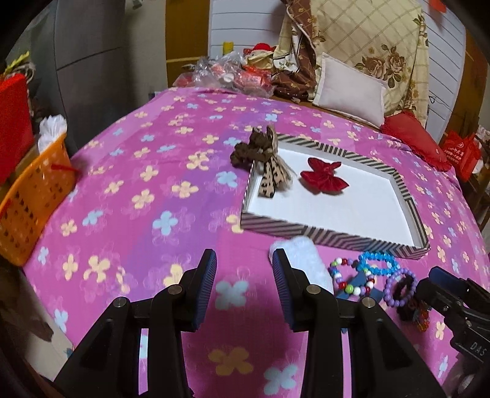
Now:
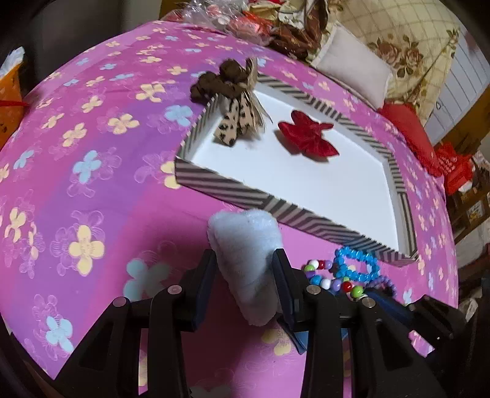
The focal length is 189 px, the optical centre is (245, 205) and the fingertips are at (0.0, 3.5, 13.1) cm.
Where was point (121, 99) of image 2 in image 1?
[174, 168]
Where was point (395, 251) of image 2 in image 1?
[406, 245]
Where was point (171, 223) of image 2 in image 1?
[243, 254]
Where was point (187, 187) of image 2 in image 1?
[248, 230]
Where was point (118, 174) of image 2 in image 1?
[194, 227]
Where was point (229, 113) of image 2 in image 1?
[265, 174]
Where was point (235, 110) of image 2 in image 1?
[269, 171]
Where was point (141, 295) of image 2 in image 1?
[228, 305]
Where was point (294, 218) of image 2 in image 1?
[323, 238]
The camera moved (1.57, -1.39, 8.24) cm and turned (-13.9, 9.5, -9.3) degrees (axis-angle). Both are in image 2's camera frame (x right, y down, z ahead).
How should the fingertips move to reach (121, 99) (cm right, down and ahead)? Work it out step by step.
In image 1: (174, 168)
Lens distortion: too large to triangulate
Depth by eye ≈ 19.6 cm
Right of the camera ≈ -17.9 cm
Down from the camera ≈ -15.4 cm
Offset = (right, down, depth) - fingertips = (-17.9, -15.4, 19.6) - (0.0, 3.5, 13.1) = (-17.9, -18.9, 6.5) cm
Between the fingers? no
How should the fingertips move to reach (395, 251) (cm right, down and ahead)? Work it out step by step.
In image 1: (406, 245)
Lens distortion: too large to triangulate
Depth by eye ≈ 16.4 cm
Right of the camera ≈ 17.6 cm
Down from the camera ≈ 5.3 cm
Offset = (right, down, depth) - fingertips = (17.6, 5.3, 16.4) - (0.0, 3.5, 13.1) = (17.6, 1.8, 3.3) cm
Between the fingers? no
